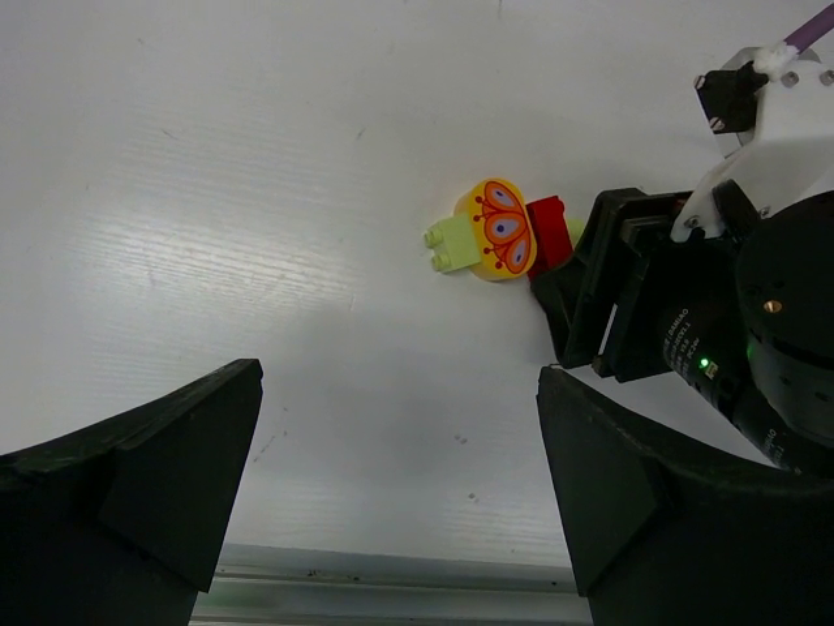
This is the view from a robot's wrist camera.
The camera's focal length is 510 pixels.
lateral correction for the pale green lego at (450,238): right
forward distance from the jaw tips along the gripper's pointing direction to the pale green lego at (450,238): 16 cm
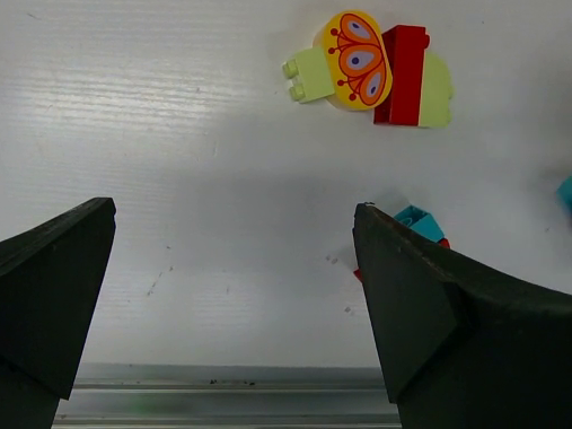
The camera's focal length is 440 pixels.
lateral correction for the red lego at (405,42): right
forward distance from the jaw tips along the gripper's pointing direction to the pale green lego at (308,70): 14 cm
